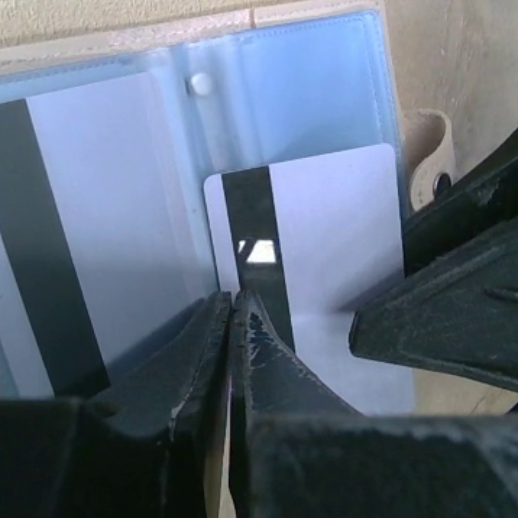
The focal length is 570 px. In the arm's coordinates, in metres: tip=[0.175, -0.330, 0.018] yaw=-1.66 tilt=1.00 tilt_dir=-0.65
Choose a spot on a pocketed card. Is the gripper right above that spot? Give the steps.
Pocketed card: at (306, 232)
Going straight down, the gripper lands at: (215, 299)
Error right in the picture ~ 0.017 m
Error up in the picture ~ 0.019 m
Picture right, in the arm's axes = (cos(yaw), sin(yaw)) = (cos(-1.66), sin(-1.66)) = (-0.089, -0.996)
Picture up, in the arm's axes = (-sin(yaw), cos(yaw)) = (0.996, -0.089)
Move = error right * picture right + error up * picture up = 0.017 * (-0.089, -0.996) + 0.019 * (0.996, -0.089) = (0.017, -0.019) m
Goal = tip + move = (0.175, -0.330) + (0.017, -0.019) = (0.192, -0.349) m
Length of the move = sqrt(0.017**2 + (-0.019)**2) = 0.025 m
Lined up (within 0.02 m)? 0.025 >= 0.02, so no
